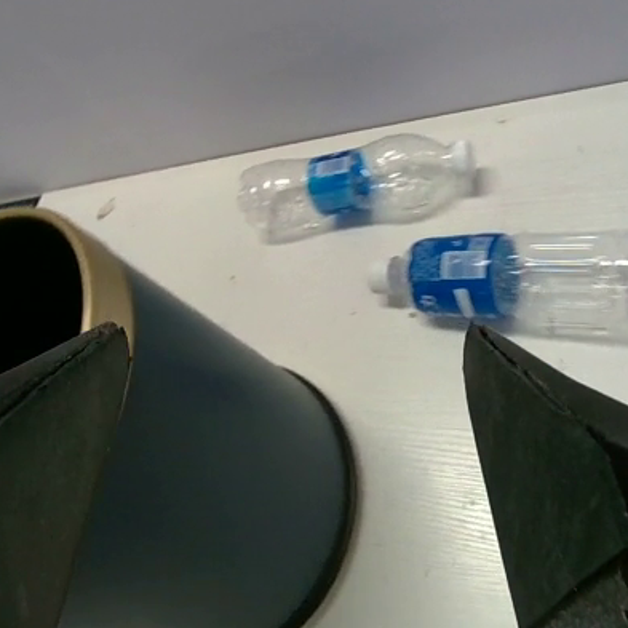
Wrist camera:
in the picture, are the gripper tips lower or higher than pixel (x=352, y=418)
higher
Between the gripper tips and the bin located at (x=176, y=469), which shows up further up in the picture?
the gripper tips
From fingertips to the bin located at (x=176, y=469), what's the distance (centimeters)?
19.0
